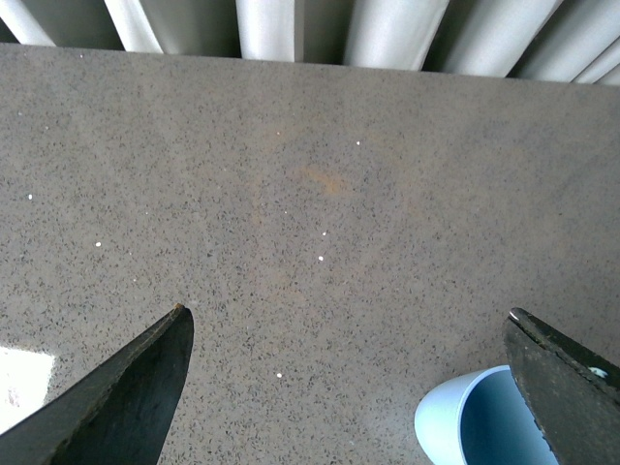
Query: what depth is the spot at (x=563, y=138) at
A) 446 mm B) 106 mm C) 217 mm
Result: A) 446 mm
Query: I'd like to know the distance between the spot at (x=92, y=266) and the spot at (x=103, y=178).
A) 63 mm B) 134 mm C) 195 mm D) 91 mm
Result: D) 91 mm
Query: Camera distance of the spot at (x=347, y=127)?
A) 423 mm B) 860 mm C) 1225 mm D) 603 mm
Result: A) 423 mm
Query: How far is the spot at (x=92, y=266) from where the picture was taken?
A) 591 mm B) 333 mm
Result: B) 333 mm
